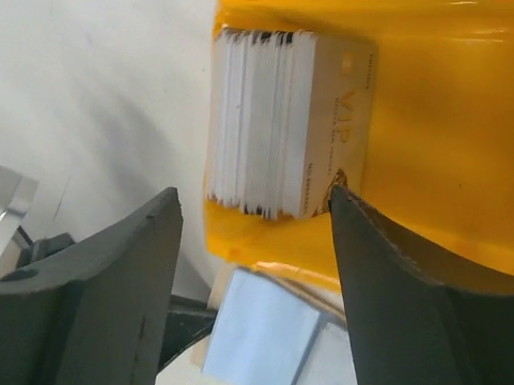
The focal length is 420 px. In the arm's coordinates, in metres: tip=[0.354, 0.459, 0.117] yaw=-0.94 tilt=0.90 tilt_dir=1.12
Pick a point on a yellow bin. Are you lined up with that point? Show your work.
Yellow bin: pixel (472, 129)
Spot straight below the gripper: (316, 172)
Error right in the image ≈ 0.062 m
Error up in the image ≈ 0.019 m
Image right, in the arm's axes = (cos(yaw), sin(yaw)) = (cos(-0.94), sin(-0.94)) = (0.590, -0.808)
Image up, in the arm's axes = (-sin(yaw), cos(yaw)) = (0.808, 0.590)
Move = error right × image right + error up × image up = 0.062 × (0.590, -0.808) + 0.019 × (0.808, 0.590) = (0.052, -0.039) m
New position = tip + move = (0.354, 0.459) + (0.052, -0.039) = (0.406, 0.420) m
Length of the move = √(0.052² + (-0.039)²) = 0.065 m
Lined up (within 0.02 m)? 0.065 ≥ 0.02, so no
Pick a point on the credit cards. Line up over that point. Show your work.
Credit cards: pixel (264, 119)
Spot straight below the gripper: (316, 172)
Error right in the image ≈ -0.023 m
Error up in the image ≈ 0.024 m
Image right, in the arm's axes = (cos(yaw), sin(yaw)) = (cos(-0.94), sin(-0.94)) = (0.590, -0.808)
Image up, in the arm's axes = (-sin(yaw), cos(yaw)) = (0.808, 0.590)
Move = error right × image right + error up × image up = -0.023 × (0.590, -0.808) + 0.024 × (0.808, 0.590) = (0.006, 0.033) m
New position = tip + move = (0.354, 0.459) + (0.006, 0.033) = (0.360, 0.492) m
Length of the move = √(0.006² + 0.033²) = 0.034 m
Lined up already (within 0.02 m)? 0.034 ≥ 0.02, so no
